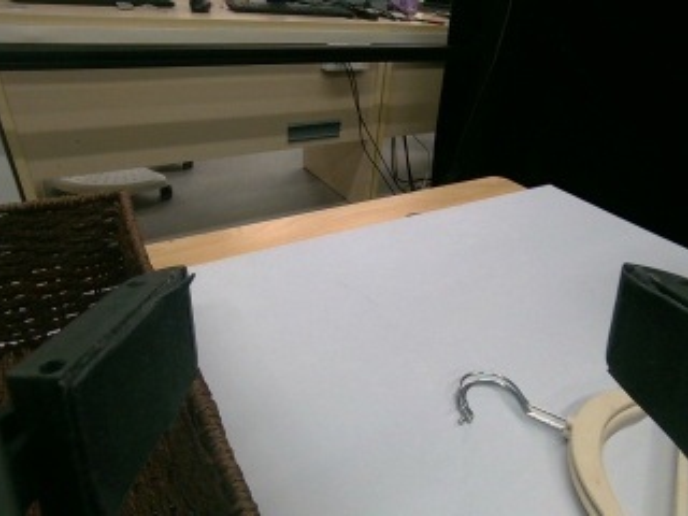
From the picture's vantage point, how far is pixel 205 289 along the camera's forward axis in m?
0.449

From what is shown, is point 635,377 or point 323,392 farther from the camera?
point 323,392

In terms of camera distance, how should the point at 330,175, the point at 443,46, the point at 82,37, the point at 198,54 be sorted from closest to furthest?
the point at 198,54, the point at 82,37, the point at 443,46, the point at 330,175

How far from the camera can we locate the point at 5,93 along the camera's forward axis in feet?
3.839

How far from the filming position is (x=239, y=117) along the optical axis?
4.912 ft

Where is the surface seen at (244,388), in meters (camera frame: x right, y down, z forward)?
(-0.074, 0.097, 0.348)

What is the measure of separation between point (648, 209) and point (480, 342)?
37.33 inches

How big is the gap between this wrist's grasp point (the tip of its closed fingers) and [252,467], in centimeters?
22.9

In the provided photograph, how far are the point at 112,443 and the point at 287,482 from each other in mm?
248

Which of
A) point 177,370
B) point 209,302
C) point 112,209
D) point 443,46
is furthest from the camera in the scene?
point 443,46

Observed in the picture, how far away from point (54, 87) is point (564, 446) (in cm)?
138.9

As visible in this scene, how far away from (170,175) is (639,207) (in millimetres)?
1826

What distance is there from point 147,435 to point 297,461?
0.808 feet

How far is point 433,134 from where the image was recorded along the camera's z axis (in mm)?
2157

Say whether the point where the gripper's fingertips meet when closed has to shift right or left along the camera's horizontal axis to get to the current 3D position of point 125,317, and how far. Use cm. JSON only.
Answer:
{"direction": "left", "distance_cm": 4.6}

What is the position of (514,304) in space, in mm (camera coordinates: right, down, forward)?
(171, 46, 461)

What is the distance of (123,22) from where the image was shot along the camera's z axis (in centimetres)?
120.5

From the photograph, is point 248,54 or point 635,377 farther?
point 248,54

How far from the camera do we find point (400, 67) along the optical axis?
1.668 m

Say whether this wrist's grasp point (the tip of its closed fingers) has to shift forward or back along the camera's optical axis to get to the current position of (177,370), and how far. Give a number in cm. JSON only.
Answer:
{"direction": "back", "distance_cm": 2.6}

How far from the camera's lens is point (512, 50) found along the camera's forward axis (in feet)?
4.486

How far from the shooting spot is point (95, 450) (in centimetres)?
6.1

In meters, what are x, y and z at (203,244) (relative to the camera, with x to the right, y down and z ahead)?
(-0.164, -0.016, 0.548)

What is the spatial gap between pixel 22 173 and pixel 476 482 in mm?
1401

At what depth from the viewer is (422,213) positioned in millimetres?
663

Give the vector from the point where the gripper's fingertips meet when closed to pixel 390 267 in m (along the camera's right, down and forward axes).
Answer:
(0.038, 0.003, 0.391)

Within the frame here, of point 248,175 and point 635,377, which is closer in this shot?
point 635,377
